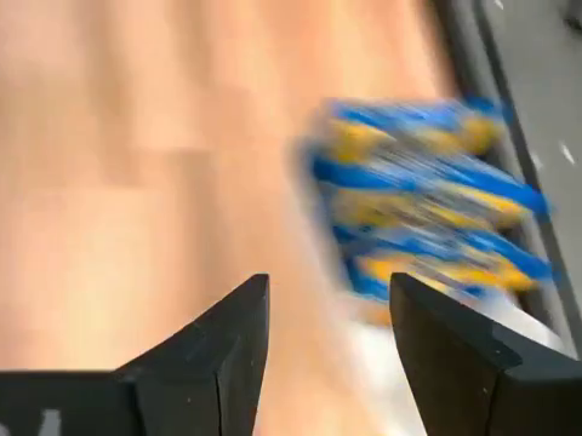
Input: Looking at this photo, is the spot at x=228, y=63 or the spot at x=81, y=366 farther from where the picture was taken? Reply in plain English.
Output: It would be the spot at x=228, y=63.
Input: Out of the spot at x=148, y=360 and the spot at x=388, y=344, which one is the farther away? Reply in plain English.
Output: The farther one is the spot at x=388, y=344.
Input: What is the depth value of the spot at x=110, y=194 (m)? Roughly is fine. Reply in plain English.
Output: 0.27m from the camera.
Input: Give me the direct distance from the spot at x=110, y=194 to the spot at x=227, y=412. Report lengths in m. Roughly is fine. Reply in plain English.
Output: It comes to 0.24m.
